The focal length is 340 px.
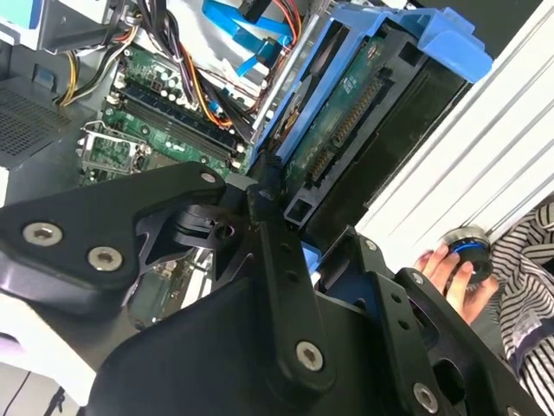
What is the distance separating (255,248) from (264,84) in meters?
0.248

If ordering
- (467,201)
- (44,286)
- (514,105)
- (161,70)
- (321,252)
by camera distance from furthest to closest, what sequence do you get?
(467,201) > (514,105) > (161,70) > (321,252) > (44,286)

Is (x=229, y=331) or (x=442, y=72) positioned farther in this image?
(x=442, y=72)

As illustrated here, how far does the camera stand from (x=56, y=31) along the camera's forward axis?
0.232 meters

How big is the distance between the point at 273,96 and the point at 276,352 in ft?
0.692

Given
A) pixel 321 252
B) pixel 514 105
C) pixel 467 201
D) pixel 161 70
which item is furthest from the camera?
pixel 467 201

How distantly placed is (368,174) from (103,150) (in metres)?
0.383

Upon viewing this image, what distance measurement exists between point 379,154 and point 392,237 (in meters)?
0.401

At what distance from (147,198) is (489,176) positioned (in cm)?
46.1

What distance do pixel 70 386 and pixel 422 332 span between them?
0.319ft

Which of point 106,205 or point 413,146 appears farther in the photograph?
point 413,146

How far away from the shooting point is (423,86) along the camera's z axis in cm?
10.7

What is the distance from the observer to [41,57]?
368 mm

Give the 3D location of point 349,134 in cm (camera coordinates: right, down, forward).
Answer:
(2.5, -2.4, 11.9)

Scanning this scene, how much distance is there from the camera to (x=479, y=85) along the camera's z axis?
37.7 centimetres

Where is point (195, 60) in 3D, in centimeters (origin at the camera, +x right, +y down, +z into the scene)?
(-8.8, -15.8, 37.3)

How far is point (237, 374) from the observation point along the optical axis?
6.4 cm

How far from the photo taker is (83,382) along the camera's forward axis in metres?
0.062

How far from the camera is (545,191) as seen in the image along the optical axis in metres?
0.441

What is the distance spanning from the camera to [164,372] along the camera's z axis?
59mm

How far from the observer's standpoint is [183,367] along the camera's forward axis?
61mm

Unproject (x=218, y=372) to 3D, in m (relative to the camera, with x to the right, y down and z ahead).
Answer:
(-0.011, 0.031, 0.063)
